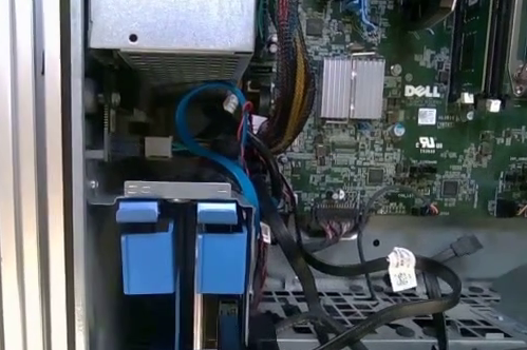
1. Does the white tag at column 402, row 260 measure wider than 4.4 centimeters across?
No.
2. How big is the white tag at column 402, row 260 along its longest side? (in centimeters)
It comes to about 3 centimeters.
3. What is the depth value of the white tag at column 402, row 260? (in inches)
Roughly 13 inches.
